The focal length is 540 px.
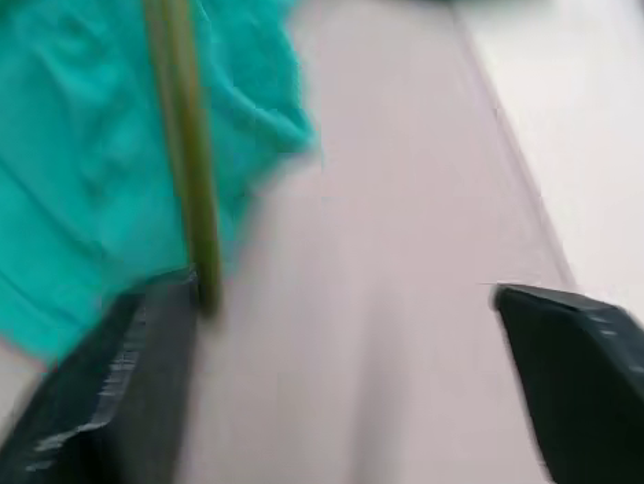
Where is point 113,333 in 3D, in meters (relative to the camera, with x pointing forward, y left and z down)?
(0.070, 0.027, 0.012)

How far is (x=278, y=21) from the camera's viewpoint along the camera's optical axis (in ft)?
0.421

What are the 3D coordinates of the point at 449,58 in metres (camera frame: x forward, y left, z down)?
(0.262, -0.061, -0.087)

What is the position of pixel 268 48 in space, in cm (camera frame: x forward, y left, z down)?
(13.0, 1.3, -4.6)

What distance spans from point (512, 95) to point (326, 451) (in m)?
0.201

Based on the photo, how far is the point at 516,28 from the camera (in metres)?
0.292

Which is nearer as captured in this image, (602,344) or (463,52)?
(602,344)

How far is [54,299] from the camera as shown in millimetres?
146

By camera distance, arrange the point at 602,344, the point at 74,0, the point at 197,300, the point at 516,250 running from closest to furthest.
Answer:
the point at 602,344 < the point at 197,300 < the point at 74,0 < the point at 516,250

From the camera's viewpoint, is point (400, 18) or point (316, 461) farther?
point (400, 18)

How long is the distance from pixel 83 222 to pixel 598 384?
0.435ft

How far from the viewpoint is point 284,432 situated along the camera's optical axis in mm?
155

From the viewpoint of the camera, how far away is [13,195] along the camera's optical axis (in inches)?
5.88

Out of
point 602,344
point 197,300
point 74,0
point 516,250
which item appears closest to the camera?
point 602,344

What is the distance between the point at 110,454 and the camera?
5.8 cm

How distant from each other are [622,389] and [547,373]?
1.8 centimetres

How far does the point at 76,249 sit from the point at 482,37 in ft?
0.731

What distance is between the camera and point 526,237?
0.244 meters

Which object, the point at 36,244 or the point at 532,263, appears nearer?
the point at 36,244

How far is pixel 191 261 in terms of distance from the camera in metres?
0.133

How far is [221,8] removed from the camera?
123 mm

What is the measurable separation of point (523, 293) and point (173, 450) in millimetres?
62
